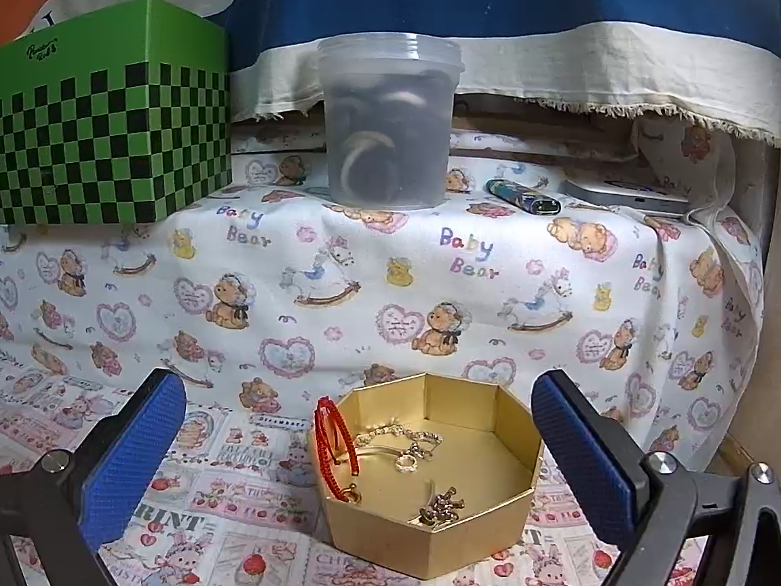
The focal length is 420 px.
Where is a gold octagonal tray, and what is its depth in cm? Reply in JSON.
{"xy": [469, 541], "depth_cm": 14.3}
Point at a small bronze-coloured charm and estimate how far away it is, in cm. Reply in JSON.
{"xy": [442, 510], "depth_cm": 17.6}
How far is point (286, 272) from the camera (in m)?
0.244
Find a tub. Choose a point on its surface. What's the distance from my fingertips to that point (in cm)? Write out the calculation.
Where the fingertips would meet: pixel (363, 366), depth: about 12.9 cm
Tub: pixel (391, 127), depth: about 23.2 cm
Ahead = object depth - fingertip depth = 23.2 - 12.9 = 10.3 cm
Right of the fingertips: about 1.7 cm
Down from the fingertips: about -10.8 cm
Total distance = sqrt(ahead^2 + right^2 + down^2) = sqrt(10.3^2 + 1.7^2 + (-10.8)^2) = 15.0 cm
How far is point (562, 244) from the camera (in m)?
0.222
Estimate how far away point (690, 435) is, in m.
0.252
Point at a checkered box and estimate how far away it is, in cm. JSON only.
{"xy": [102, 127], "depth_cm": 20.0}
